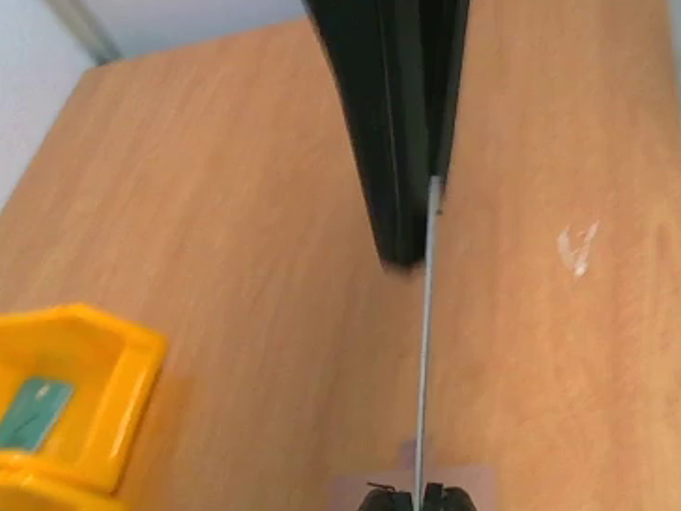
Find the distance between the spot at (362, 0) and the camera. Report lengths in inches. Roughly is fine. It's 4 inches away.
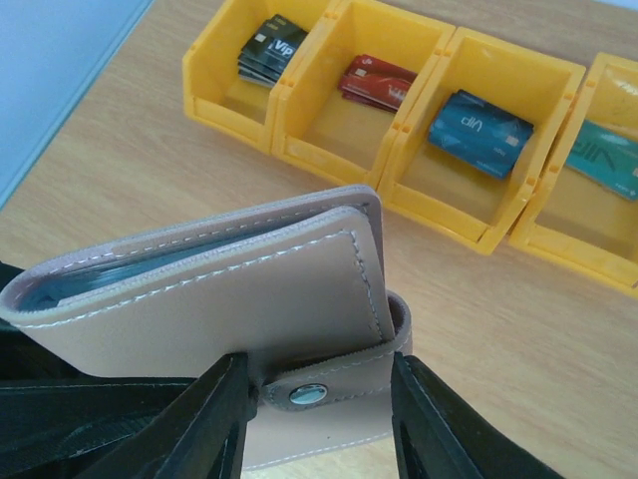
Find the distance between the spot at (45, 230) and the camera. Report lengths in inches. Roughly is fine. It's 18 inches away.
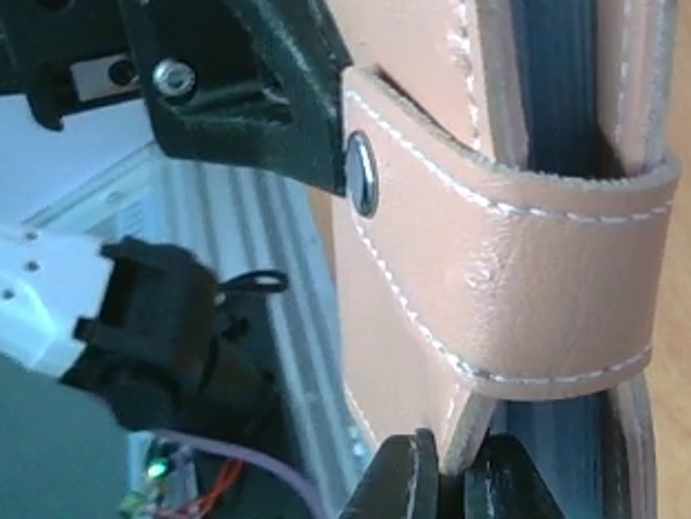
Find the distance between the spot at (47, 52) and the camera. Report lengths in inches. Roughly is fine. It's 7 inches away.
